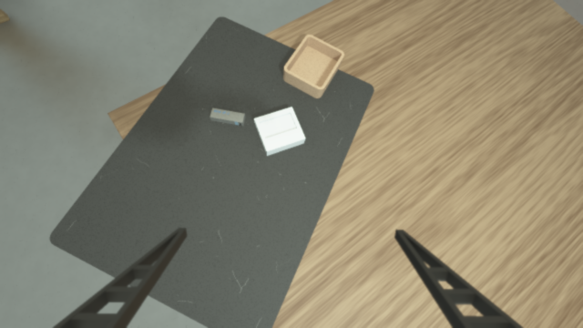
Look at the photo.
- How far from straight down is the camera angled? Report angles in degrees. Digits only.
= 17
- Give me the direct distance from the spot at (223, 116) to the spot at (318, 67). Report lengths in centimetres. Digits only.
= 18.4
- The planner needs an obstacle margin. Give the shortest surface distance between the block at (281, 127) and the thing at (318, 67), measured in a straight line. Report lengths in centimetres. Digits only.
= 4.7
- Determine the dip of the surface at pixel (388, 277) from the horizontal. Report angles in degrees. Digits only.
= 0
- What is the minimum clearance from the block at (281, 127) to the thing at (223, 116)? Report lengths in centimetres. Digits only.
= 1.7
